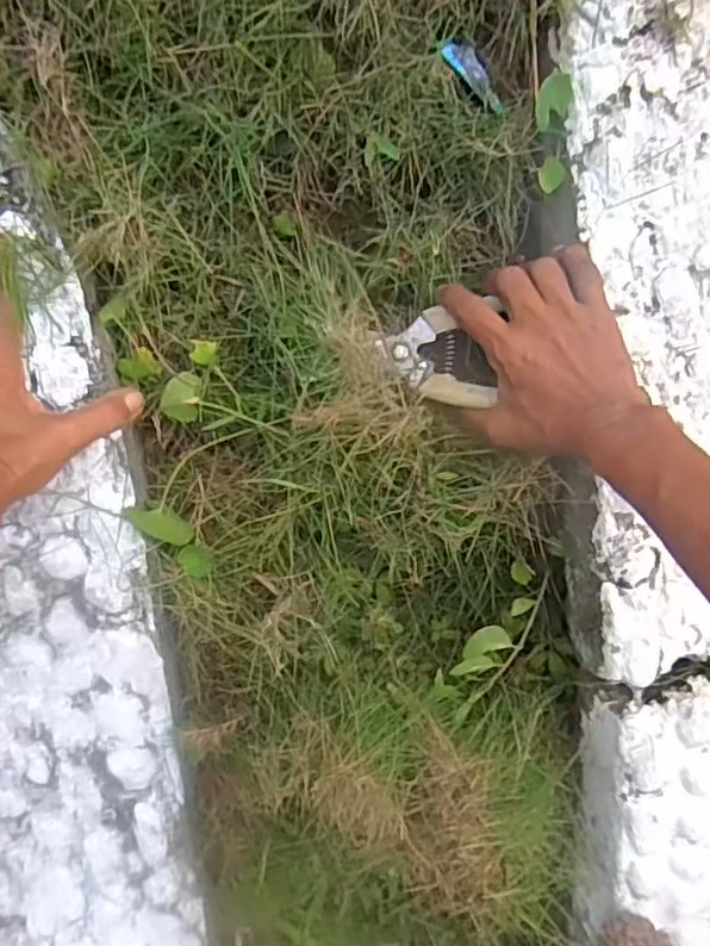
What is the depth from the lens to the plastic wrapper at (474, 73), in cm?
42.6
